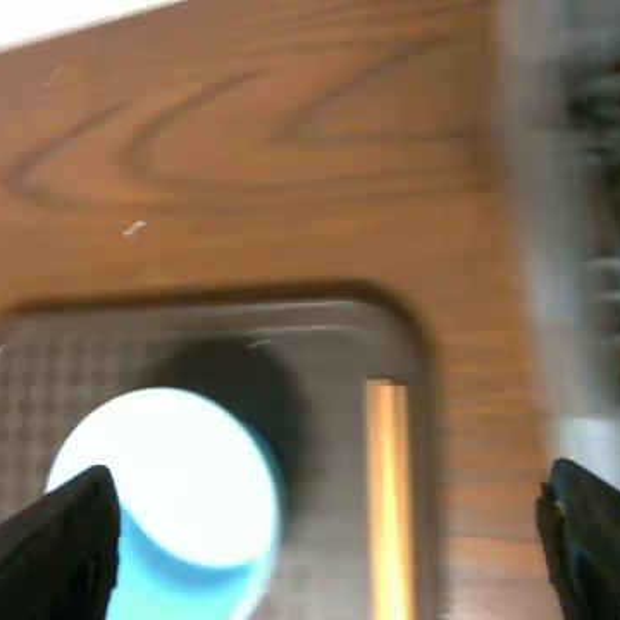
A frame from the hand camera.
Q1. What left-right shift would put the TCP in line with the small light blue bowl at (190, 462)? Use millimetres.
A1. Estimate: 69 millimetres left.

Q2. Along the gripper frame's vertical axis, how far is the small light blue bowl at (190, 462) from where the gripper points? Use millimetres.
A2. The TCP, moving up or down in the gripper frame to center on the small light blue bowl at (190, 462), needs to go 123 millimetres down.

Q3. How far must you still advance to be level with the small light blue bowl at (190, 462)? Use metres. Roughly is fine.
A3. The small light blue bowl at (190, 462) is 0.16 metres ahead.

